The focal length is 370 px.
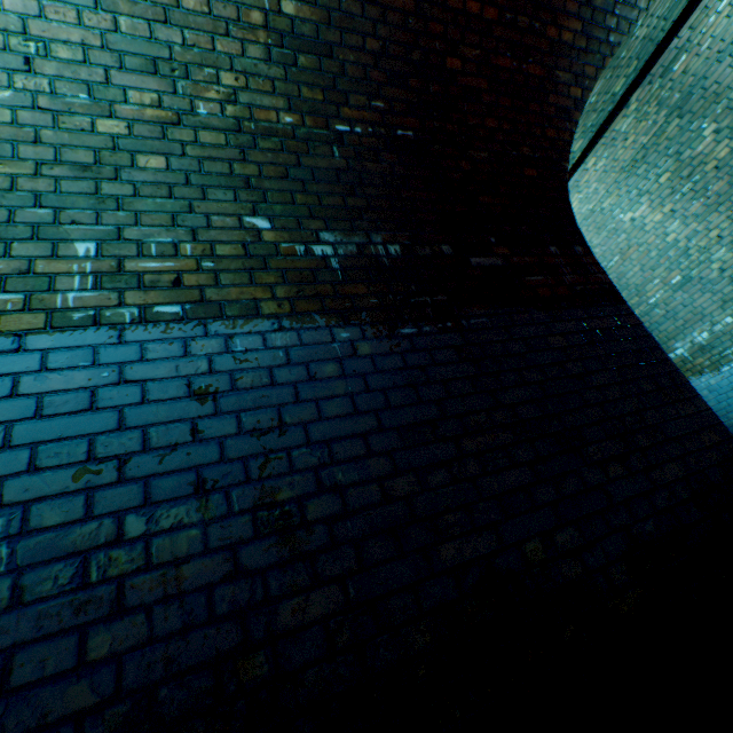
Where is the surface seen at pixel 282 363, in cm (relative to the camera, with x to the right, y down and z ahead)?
(-36, -1, 158)

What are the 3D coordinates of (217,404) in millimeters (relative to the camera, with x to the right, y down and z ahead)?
(-575, 148, 1409)

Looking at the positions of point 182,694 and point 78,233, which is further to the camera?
point 78,233

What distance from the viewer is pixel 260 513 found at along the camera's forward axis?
1246mm

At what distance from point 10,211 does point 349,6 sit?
2290 mm

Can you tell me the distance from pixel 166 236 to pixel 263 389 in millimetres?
930

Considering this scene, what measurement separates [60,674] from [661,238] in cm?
770

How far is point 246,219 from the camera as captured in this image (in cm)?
194

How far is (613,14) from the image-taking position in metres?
3.10

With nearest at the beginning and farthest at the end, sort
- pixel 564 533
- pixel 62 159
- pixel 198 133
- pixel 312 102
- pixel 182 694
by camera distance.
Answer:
pixel 182 694 < pixel 564 533 < pixel 62 159 < pixel 198 133 < pixel 312 102

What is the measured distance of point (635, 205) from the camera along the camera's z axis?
18.0 ft

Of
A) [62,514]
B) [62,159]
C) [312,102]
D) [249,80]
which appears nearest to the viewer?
[62,514]

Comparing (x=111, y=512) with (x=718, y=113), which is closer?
(x=111, y=512)

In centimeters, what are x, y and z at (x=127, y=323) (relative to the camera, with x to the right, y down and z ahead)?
(-97, -17, 149)

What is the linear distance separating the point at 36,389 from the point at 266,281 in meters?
0.97

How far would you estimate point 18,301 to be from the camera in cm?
141

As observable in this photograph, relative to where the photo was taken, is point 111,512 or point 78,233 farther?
point 78,233

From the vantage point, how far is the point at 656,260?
592 centimetres

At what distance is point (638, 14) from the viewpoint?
319 centimetres

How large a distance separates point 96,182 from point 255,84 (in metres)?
1.09

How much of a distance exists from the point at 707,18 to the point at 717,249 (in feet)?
10.1

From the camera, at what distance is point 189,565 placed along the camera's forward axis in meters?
1.12

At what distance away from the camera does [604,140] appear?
4449mm
